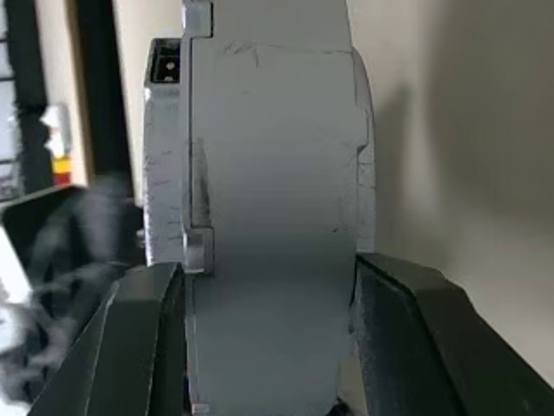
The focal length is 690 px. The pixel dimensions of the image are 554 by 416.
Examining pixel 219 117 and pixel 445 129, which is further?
pixel 445 129

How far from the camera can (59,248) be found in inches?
9.43

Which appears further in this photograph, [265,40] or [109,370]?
[265,40]

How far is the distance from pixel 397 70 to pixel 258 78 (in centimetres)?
11.2

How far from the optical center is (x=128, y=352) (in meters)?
0.069

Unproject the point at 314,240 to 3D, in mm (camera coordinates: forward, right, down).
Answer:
(96, 5, 5)

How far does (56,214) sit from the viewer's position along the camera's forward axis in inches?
9.54

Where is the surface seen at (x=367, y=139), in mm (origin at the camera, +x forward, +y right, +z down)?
(98, 13, -9)

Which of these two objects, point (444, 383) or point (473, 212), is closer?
point (444, 383)

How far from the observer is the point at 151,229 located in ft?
0.345

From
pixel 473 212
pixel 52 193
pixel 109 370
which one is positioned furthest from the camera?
pixel 52 193

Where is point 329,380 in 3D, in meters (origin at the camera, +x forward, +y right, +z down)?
(0.107, 0.008, 0.027)

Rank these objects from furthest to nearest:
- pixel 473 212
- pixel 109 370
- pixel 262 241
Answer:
pixel 473 212, pixel 262 241, pixel 109 370

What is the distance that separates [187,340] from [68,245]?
5.97 inches

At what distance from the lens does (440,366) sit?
0.071 m

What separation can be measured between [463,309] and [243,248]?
0.101 ft

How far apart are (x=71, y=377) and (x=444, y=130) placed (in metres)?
0.142

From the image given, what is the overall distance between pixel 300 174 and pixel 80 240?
16.5 cm

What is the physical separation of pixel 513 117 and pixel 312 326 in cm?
8.7

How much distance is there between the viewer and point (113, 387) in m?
0.065

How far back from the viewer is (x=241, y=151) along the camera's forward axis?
9.6cm

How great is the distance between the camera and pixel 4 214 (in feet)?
0.762

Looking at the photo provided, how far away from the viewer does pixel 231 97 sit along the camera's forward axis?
0.098 metres
